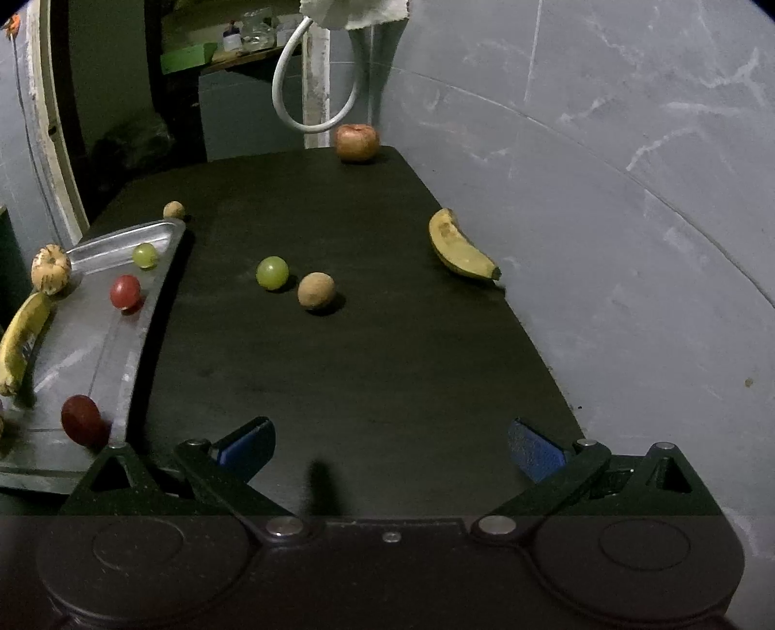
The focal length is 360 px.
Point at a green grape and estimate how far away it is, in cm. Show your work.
Location: (272, 270)
Opposite edges: (262, 286), (283, 259)
Apparent size = √((283 − 262)² + (286 − 259)²) = 34 px
Actual size ≈ 2.7 cm
Distance from the camera = focal length × actual size ÷ apparent size = 360 × 2.7 ÷ 34 = 28.6 cm
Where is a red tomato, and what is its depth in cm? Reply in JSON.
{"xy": [125, 291], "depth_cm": 24.0}
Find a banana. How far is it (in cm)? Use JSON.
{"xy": [450, 244], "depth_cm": 29.9}
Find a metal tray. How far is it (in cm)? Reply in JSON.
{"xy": [87, 351], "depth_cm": 22.2}
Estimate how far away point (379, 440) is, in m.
0.198
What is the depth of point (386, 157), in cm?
51.8
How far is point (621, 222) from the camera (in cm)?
16.1
